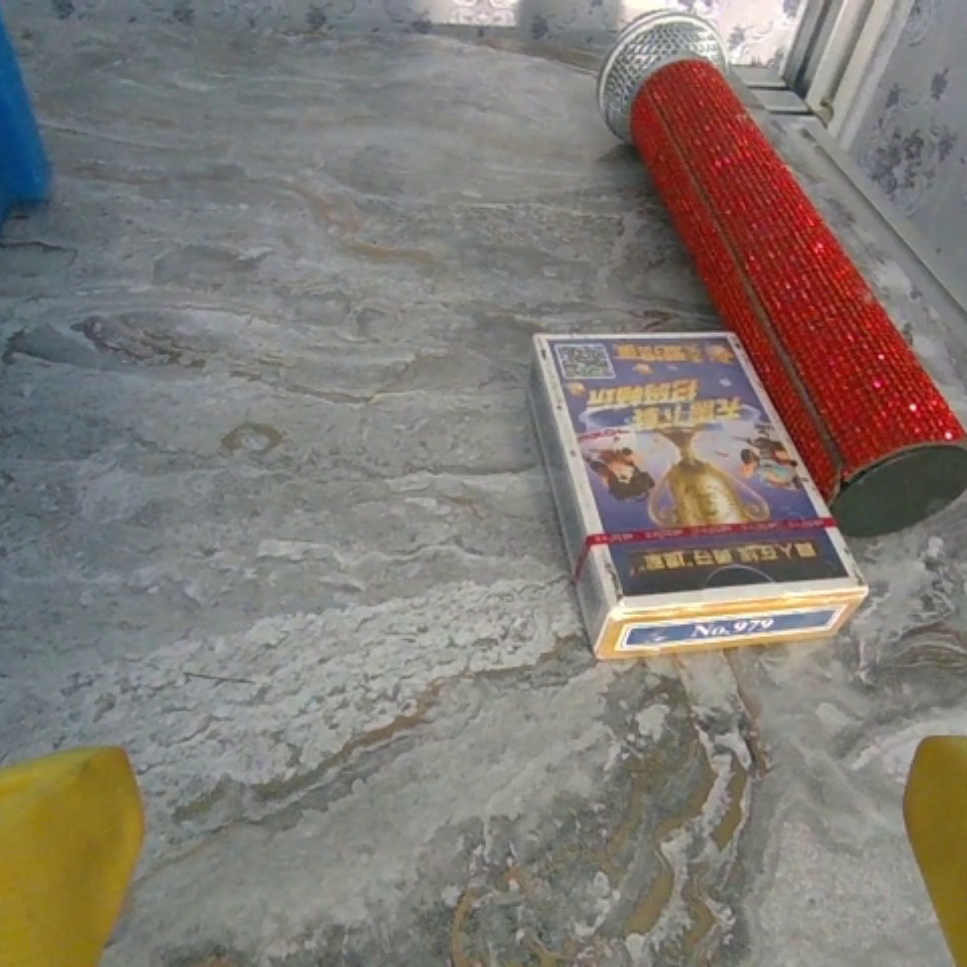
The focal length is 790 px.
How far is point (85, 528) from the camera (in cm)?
17.9
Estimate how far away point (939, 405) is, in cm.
18.5
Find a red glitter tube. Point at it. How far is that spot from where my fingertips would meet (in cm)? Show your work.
Where the fingertips would meet: at (525, 782), depth ~ 9.3 cm
Red glitter tube: at (887, 452), depth ~ 17.7 cm
Ahead = object depth - fingertip depth = 17.7 - 9.3 = 8.4 cm
Right of the fingertips ~ 8.3 cm
Down from the fingertips ~ -4.3 cm
Total distance = sqrt(ahead**2 + right**2 + down**2) = sqrt(8.4**2 + 8.3**2 + (-4.3)**2) = 12.6 cm
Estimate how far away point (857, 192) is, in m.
0.375
